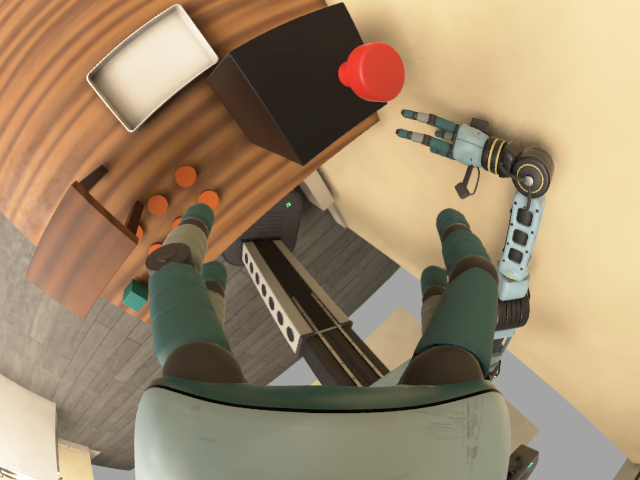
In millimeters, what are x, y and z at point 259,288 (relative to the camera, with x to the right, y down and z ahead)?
(-263, 211, 1015)

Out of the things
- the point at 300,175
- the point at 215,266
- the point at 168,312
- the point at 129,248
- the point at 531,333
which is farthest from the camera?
the point at 531,333

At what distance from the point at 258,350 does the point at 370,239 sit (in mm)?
1486

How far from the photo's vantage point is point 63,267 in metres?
0.20

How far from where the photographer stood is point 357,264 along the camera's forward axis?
2.21 m

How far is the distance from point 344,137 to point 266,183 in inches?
8.78

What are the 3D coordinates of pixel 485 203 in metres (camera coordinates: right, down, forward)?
(0.390, -0.086, 0.473)

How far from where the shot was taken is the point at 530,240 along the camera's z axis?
0.953ft

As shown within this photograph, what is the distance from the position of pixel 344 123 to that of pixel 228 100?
0.637ft

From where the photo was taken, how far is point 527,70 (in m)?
0.19

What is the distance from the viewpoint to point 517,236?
0.32 metres

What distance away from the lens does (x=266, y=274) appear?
0.98 metres

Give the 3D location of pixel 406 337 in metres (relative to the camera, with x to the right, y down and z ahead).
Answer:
(1.159, 1.307, 2.925)

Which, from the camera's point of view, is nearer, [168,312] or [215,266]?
[168,312]

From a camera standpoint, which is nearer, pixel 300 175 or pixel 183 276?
pixel 183 276

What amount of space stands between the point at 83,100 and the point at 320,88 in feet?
1.37

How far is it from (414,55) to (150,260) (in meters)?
0.50

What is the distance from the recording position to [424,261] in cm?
103.7

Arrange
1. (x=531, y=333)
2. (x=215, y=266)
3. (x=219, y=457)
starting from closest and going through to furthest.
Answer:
1. (x=219, y=457)
2. (x=215, y=266)
3. (x=531, y=333)

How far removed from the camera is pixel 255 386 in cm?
3.8

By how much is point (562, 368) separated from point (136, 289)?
1347 mm

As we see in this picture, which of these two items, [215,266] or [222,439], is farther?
[215,266]

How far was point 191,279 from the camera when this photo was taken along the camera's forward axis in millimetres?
63
